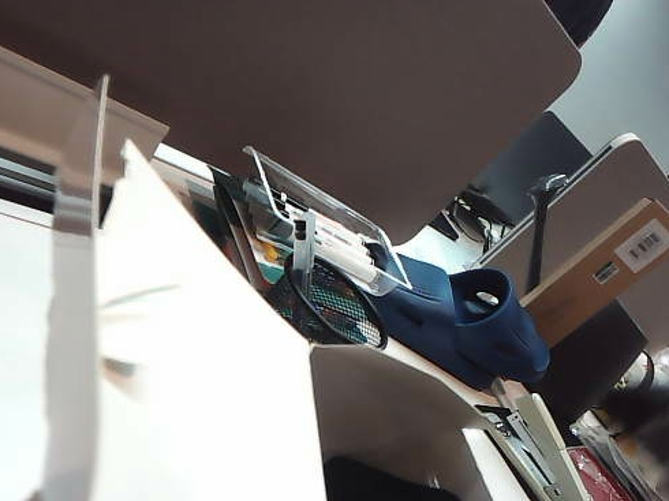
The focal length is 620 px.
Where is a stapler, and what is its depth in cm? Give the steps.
Position in the image: (524, 433)
Edges: (522, 477), (567, 454)
Span in the image = √((567 - 522)² + (477 - 454)²) = 51 px
Real span ≈ 5.4 cm
Distance from the camera = focal length · real span / span in the image = 620 · 5.4 / 51 = 65.6 cm
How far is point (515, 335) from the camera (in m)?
0.729
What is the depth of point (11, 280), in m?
0.369
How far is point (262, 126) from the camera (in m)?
0.607
